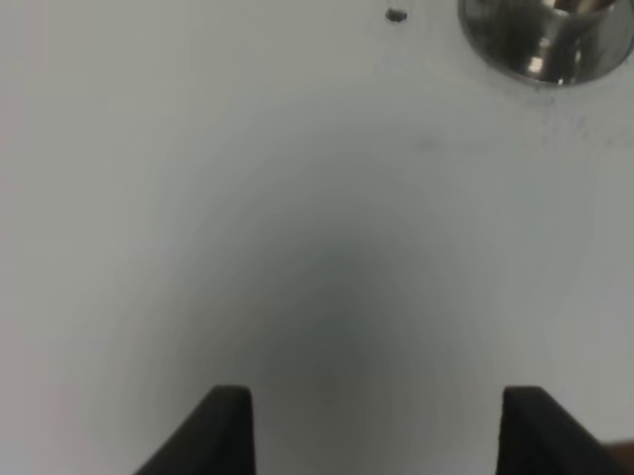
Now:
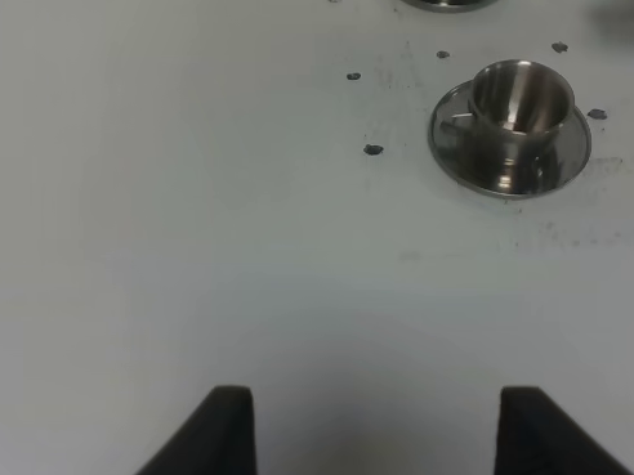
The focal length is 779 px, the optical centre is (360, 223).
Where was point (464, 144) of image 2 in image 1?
[498, 17]
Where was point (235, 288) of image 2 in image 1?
[234, 165]
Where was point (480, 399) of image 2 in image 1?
[488, 306]
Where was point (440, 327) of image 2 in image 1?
[452, 226]
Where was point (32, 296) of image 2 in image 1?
[11, 156]
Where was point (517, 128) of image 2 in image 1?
[560, 3]
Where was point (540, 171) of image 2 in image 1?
[578, 55]
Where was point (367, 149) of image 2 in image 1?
[390, 15]
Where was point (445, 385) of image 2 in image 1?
[452, 289]
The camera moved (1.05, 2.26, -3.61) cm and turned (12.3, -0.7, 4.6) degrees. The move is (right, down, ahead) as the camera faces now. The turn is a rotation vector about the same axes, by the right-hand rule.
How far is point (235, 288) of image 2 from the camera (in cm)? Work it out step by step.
Same point in image 1: (234, 165)
Lens distortion: small
With the camera's turn undone = (234, 165) rotated by (-12.3, 0.7, -4.6) degrees = (245, 343)
Shift in y = 343 - 288 = 55 px
Pixels from centre = 343 - 223 = 120 px
Depth = (focal length * move down - pixels from centre * move ahead) / shift = (779 * 2.26 - 120 * (-3.61)) / 55 = (1760.54 - (-433.2)) / 55 = 2193.74 / 55 = 39.9 cm
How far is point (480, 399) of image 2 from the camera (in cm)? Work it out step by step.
Same point in image 1: (488, 306)
Lens distortion: small
With the camera's turn undone = (488, 306) rotated by (-12.3, 0.7, -4.6) degrees = (517, 470)
Shift in y = 470 - 399 = 71 px
Pixels from centre = 470 - 223 = 247 px
Depth = (focal length * move down - pixels from centre * move ahead) / shift = (779 * 2.26 - 247 * (-3.61)) / 71 = (1760.54 - (-891.67)) / 71 = 2652.21 / 71 = 37.4 cm
